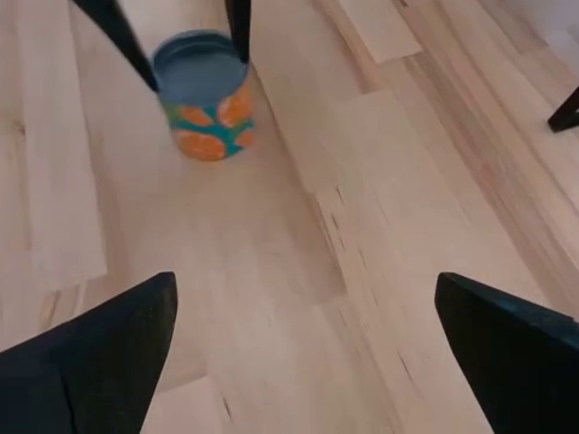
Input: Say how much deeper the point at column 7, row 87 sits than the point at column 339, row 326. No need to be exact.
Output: 3 in
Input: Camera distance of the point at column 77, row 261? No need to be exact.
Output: 10 in
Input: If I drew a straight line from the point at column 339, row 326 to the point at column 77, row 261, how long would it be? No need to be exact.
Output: 7 in
